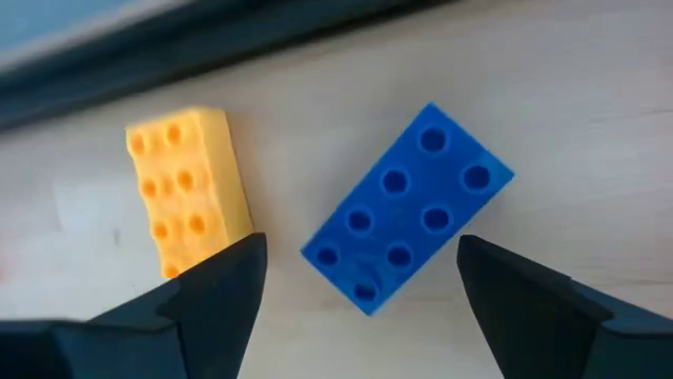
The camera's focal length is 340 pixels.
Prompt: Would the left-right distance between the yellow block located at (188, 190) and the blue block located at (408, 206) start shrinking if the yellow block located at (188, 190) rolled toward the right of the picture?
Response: yes

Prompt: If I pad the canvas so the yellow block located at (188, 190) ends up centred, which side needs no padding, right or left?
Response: right

